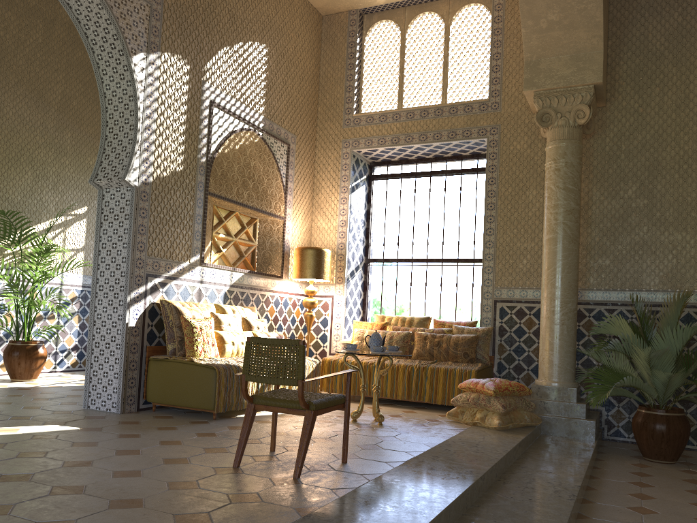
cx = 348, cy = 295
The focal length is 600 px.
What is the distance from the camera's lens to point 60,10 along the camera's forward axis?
13.0m

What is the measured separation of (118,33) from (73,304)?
7.28 metres

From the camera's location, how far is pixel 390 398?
10.4 m

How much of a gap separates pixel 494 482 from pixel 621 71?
7800mm

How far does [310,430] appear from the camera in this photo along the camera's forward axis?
542 centimetres

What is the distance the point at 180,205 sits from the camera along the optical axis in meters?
9.11

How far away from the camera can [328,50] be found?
1291 cm

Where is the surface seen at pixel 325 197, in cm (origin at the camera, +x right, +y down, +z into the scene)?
(-48, -207, 1271)

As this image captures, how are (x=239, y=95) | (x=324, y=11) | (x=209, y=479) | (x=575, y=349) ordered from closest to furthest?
(x=209, y=479) < (x=575, y=349) < (x=239, y=95) < (x=324, y=11)

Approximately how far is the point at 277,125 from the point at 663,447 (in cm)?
844

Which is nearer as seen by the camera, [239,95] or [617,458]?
[617,458]

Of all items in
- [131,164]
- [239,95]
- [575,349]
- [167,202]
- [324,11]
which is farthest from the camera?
[324,11]

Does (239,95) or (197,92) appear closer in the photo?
(197,92)

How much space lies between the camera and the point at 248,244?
1121cm

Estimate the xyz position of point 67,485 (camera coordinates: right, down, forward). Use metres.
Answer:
(-2.20, 1.49, 4.72)

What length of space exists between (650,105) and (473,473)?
763 centimetres

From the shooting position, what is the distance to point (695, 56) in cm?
990

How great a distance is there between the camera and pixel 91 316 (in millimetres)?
8440

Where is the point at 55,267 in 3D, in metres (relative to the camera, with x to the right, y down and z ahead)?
(-5.82, -0.55, 11.97)

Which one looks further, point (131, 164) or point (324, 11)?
point (324, 11)

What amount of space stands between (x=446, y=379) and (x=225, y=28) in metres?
6.89

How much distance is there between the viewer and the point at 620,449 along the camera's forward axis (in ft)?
30.8

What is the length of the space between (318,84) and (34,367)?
804 cm
